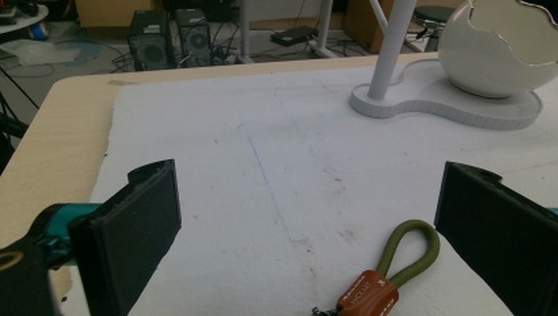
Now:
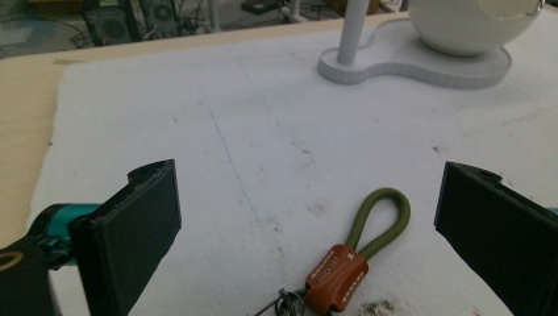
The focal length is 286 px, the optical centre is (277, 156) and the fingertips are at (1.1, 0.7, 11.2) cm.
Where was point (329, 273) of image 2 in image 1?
[360, 296]
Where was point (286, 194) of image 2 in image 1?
[318, 218]
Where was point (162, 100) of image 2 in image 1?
[205, 122]
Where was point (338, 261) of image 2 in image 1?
[369, 286]
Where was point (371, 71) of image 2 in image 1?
[401, 107]
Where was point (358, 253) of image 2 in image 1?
[389, 280]
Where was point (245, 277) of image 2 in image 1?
[278, 293]
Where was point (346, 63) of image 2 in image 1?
[377, 98]
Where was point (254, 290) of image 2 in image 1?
[287, 307]
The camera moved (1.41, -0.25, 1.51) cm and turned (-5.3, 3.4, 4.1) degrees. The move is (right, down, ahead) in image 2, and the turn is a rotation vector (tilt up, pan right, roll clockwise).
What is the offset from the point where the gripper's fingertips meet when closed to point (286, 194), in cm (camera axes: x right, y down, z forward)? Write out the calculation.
In image 1: (318, 218)
Lens distortion: small
Without the rotation = (318, 218) rotated by (5.3, -3.4, -4.1) degrees = (304, 188)
Shift in x = 304 - 286 = 18 px
Pixels from centre = 304 - 277 = 27 px
Depth = (focal length * move right - pixels from centre * move ahead) / shift = (286 * 1.41 - 27 * 1.51) / 18 = (403.26 - 40.77) / 18 = 362.49 / 18 = 20.1 cm
Right of the camera = (x - centre x) * depth / focal length = (286 - 277) * 20.1 / 286 = 0.6 cm
Down from the camera = (y - centre y) * depth / focal length = (194 - 156) * 20.1 / 286 = 2.7 cm
Offset = (right, down, depth) - fingertips = (0.6, 2.7, 20.1) - (1.1, 0.7, 11.2) = (-0.5, 2.0, 8.9) cm
Between the fingers? no
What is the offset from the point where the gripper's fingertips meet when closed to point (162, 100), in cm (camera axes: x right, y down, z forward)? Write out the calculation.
In image 1: (205, 122)
Lens distortion: small
Without the rotation = (205, 122) rotated by (5.3, -3.4, -4.1) degrees = (182, 100)
Shift in x = 182 - 162 = 20 px
Pixels from centre = 182 - 277 = -95 px
Depth = (focal length * move right - pixels from centre * move ahead) / shift = (286 * 1.41 - (-95) * 1.51) / 20 = (403.26 - (-143.45)) / 20 = 546.71 / 20 = 27.3 cm
Right of the camera = (x - centre x) * depth / focal length = (162 - 277) * 27.3 / 286 = -11.0 cm
Down from the camera = (y - centre y) * depth / focal length = (100 - 156) * 27.3 / 286 = -5.3 cm
Offset = (right, down, depth) - fingertips = (-11.0, -5.3, 27.3) - (1.1, 0.7, 11.2) = (-12.1, -6.0, 16.1) cm
Between the fingers? no
